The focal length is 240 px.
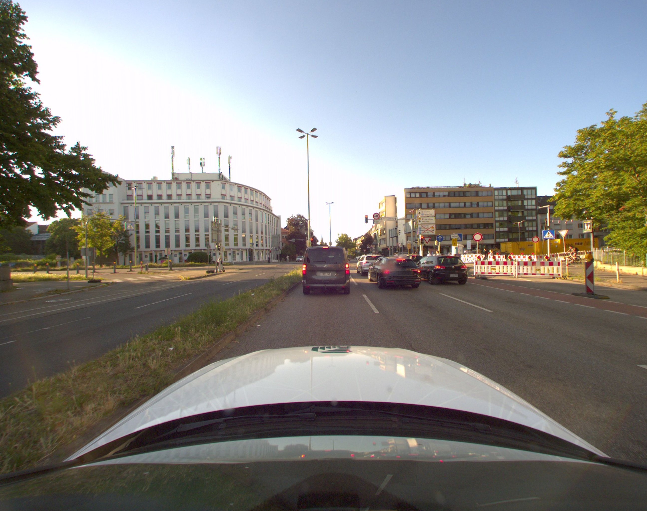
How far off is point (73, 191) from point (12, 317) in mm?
10344

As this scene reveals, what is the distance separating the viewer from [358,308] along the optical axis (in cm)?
692

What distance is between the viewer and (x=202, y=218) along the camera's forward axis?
6098 cm

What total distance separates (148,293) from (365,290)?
1054 centimetres

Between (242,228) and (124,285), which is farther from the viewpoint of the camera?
(242,228)

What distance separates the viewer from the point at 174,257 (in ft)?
202

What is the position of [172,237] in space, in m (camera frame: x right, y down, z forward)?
(-38.81, -4.03, 60.34)

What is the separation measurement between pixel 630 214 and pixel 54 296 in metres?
32.2

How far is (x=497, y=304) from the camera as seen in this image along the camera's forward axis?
280 inches

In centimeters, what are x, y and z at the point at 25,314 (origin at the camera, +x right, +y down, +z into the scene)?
(-974, 192, 779)

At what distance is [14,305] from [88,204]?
711 centimetres

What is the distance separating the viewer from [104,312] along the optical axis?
296 inches

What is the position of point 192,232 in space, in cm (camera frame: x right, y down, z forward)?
(-3399, -543, 6078)

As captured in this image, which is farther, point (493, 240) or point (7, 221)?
point (493, 240)

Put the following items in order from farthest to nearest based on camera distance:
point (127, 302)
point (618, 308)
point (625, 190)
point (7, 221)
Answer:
point (7, 221) > point (625, 190) > point (127, 302) > point (618, 308)

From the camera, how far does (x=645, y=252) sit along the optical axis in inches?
498

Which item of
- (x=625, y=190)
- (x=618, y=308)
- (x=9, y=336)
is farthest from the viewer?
(x=625, y=190)

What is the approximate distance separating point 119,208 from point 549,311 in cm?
7838

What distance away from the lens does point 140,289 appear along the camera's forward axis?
47.1 feet

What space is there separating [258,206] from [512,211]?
69.6 metres

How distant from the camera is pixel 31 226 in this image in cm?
1457

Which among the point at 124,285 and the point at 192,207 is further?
the point at 192,207

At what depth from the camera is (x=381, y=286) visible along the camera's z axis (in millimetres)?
10837
